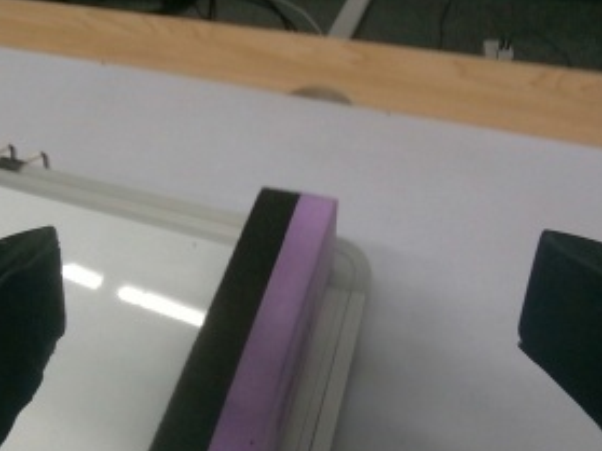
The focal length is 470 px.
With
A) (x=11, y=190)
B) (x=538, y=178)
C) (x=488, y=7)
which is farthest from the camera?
(x=488, y=7)

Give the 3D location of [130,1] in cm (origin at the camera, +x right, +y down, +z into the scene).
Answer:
(-55.1, -72.7, 144.8)

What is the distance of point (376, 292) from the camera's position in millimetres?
215

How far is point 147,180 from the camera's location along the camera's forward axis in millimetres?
251

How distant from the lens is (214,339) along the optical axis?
139 mm

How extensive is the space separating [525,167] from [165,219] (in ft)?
0.624

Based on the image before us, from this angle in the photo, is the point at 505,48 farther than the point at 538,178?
Yes

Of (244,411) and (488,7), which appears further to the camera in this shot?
(488,7)

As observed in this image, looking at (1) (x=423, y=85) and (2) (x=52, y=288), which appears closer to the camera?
(2) (x=52, y=288)

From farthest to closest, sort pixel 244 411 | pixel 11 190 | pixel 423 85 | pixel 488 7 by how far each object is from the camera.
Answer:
pixel 488 7
pixel 423 85
pixel 11 190
pixel 244 411

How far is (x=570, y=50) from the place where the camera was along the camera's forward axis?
1.353m

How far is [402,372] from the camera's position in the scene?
0.637 feet

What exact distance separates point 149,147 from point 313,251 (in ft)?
0.497

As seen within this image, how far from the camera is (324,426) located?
17.1cm

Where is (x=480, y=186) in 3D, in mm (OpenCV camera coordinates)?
(91, -20, 254)

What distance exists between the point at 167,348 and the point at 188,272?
3.6 cm

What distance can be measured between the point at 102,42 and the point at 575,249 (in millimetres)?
375

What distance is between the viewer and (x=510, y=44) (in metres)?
1.366

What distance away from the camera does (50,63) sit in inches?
12.46

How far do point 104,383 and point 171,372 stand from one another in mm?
27

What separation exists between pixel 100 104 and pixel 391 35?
1.277m

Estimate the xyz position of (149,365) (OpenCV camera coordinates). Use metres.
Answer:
(-0.061, 0.057, 0.183)

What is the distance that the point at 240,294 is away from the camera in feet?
0.487
